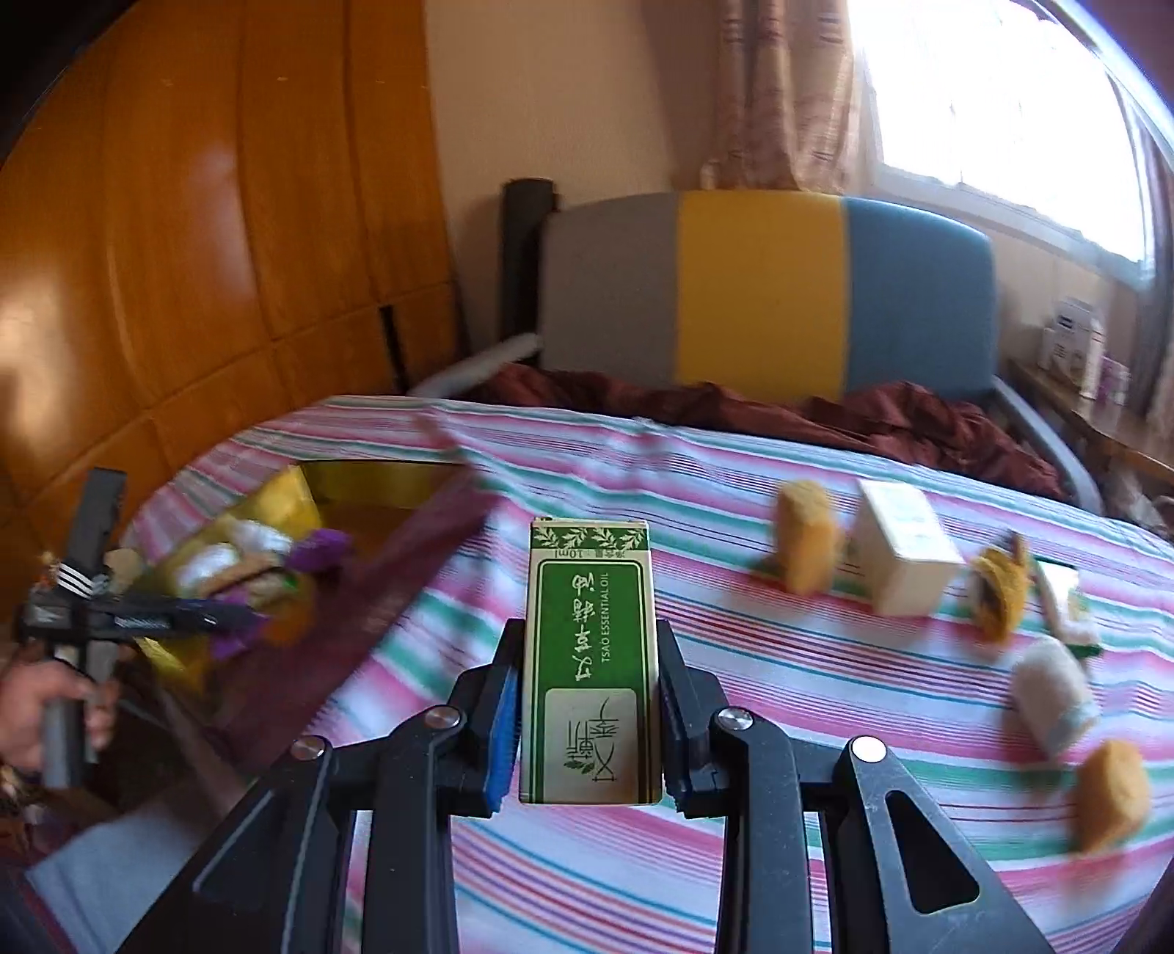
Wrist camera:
width across the green essential-oil box @ <588, 677>	29 millimeters.
the yellow sponge @ <808, 538> depth	243 millimeters.
